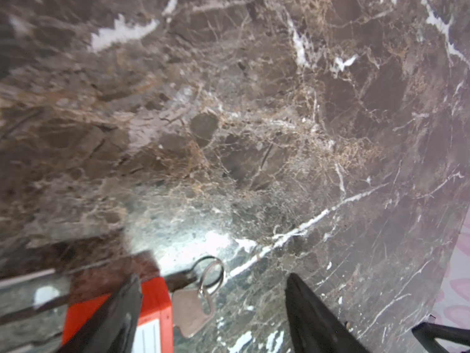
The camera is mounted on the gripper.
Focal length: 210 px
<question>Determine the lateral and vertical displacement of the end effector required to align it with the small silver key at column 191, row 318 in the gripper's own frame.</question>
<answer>1.2cm left; 5.8cm down</answer>
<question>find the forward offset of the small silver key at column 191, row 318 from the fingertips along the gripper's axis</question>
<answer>About 2.0cm</answer>
